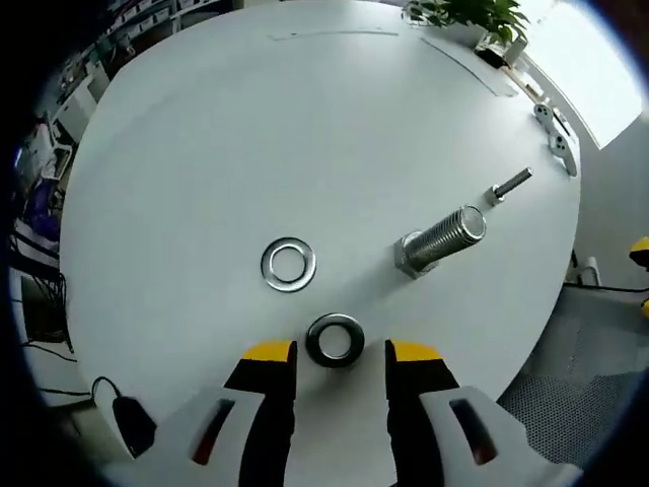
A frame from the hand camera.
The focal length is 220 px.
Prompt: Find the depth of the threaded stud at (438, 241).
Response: Approximately 4.0 inches.

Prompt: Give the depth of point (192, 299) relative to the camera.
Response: It's roughly 4.8 inches from the lens.

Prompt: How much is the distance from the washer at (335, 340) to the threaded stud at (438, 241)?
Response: It comes to 3.4 inches.

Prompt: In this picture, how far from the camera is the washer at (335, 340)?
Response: About 5.1 inches.

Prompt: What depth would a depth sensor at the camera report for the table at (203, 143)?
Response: 6.1 inches, roughly.

